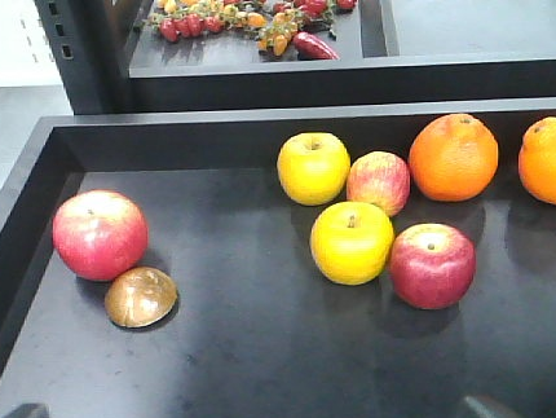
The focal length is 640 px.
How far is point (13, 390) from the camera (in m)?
0.587
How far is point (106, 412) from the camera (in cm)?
56.1
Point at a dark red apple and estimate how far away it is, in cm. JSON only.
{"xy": [98, 227], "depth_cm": 62.1}
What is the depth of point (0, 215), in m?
0.660
